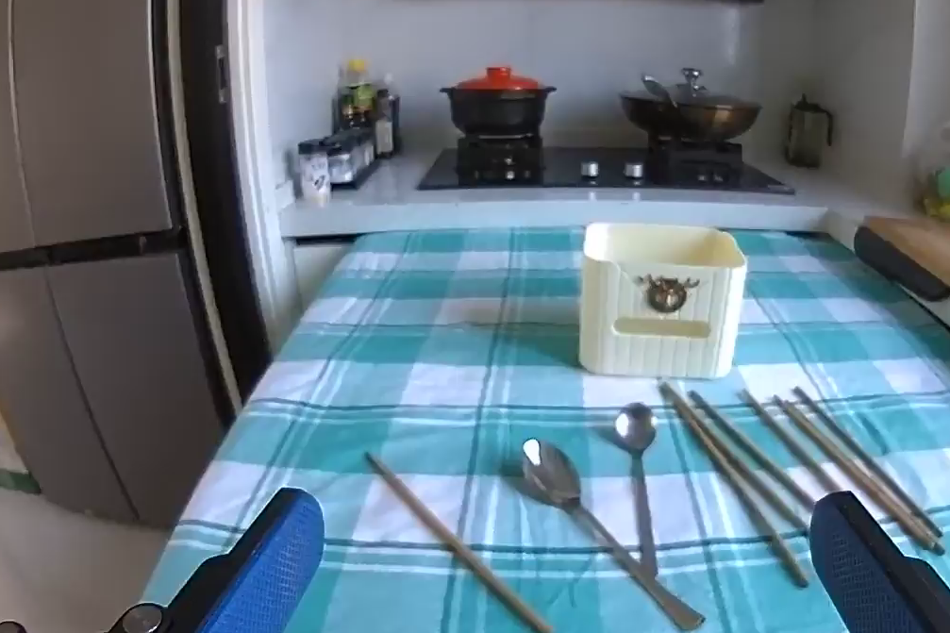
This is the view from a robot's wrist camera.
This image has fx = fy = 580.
**Question:** How wide does the cream utensil holder at <659, 311> measure?
**Answer:** About 15.8 cm

**Question:** Please report the distance between the lens and the small spoon at <549, 473>.
**Answer:** About 44.1 cm

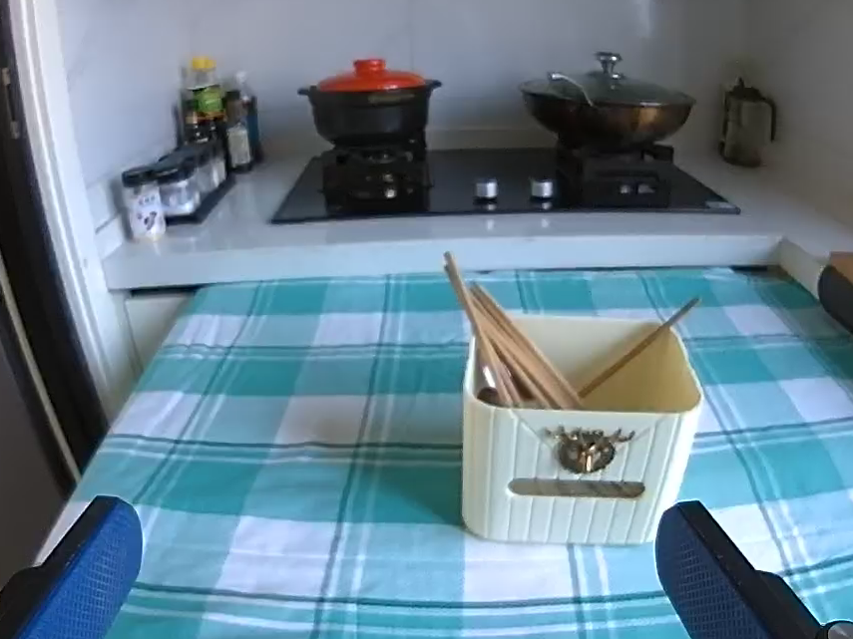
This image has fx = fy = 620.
**Question:** How wide does the red-lidded pot at <375, 103> measure?
**Answer:** About 20.0 cm

**Question:** Please report the distance between the lens and the red-lidded pot at <375, 103>.
**Answer:** About 96.5 cm

